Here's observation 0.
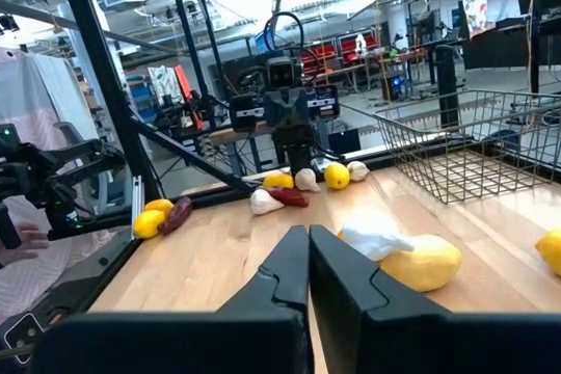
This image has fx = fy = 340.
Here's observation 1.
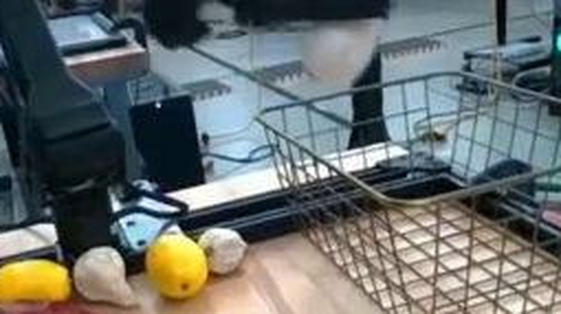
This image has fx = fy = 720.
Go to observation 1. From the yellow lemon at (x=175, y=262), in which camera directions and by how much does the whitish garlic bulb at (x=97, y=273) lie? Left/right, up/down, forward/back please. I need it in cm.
Left 6.9cm; down 1.0cm; forward 1.5cm
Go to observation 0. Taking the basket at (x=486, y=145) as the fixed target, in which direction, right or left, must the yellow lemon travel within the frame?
Right
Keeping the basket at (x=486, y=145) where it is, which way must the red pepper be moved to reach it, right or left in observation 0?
Right
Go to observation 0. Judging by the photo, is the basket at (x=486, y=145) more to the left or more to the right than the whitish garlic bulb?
Right
